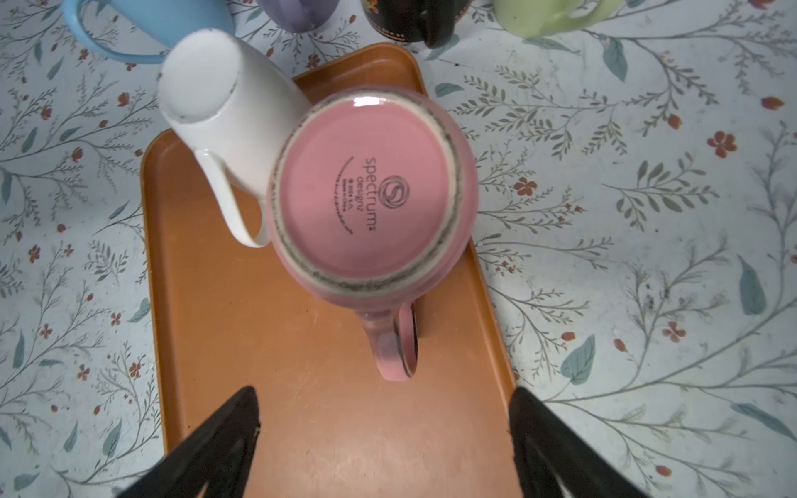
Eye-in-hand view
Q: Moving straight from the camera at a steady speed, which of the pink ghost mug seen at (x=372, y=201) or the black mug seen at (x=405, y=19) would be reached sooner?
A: the pink ghost mug
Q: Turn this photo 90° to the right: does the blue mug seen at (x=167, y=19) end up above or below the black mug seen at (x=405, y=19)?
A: above
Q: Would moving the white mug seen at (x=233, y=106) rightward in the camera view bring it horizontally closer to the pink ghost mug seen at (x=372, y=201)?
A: yes
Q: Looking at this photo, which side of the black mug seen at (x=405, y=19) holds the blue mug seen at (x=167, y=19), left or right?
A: left
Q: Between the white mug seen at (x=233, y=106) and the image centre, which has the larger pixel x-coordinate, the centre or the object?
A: the centre
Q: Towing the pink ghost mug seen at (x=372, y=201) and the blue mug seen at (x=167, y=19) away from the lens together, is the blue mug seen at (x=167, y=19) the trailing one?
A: no
